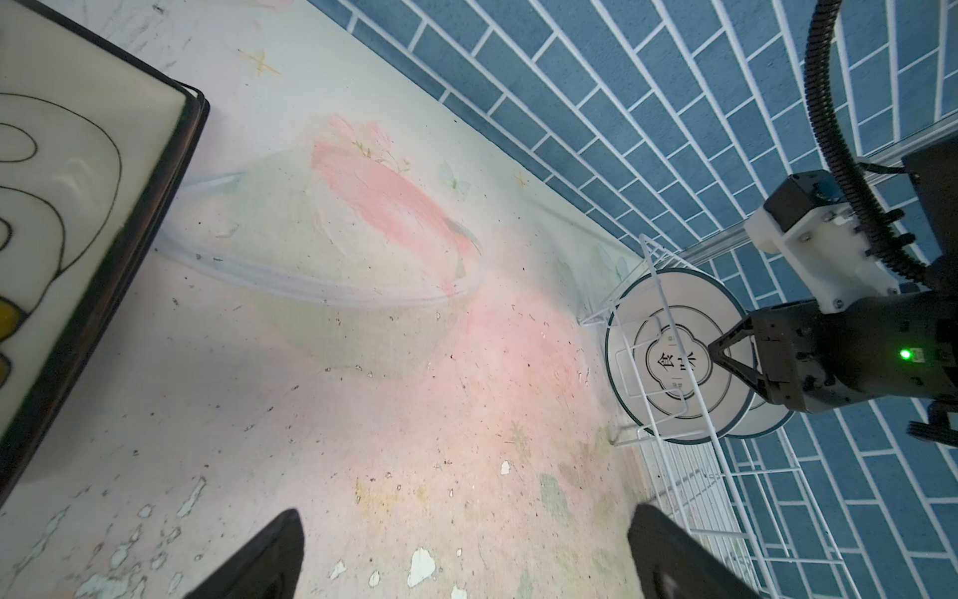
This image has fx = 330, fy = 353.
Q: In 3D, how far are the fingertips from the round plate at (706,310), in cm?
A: Estimated at 35.6 cm.
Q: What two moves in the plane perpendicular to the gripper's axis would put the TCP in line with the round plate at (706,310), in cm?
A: It's 25.0 cm right and 5.1 cm down.
